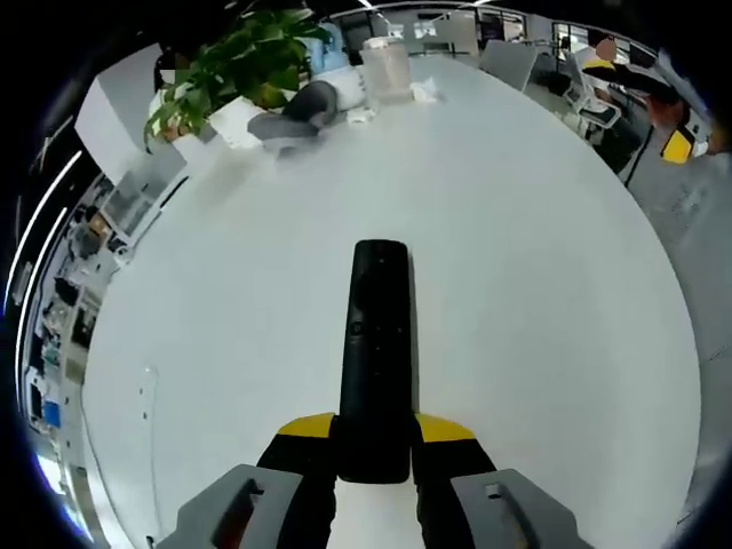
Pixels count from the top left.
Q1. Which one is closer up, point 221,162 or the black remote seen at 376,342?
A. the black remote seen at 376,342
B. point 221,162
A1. A.

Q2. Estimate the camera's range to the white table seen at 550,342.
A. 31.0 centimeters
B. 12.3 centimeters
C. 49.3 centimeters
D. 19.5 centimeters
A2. B.

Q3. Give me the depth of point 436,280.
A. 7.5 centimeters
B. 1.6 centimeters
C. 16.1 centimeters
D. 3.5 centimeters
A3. C.

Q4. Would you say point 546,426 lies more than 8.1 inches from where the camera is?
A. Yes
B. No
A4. B.

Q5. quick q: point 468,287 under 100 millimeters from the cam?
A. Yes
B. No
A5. B.

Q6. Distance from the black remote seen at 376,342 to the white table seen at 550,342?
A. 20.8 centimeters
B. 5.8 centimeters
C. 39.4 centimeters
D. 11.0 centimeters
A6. D.

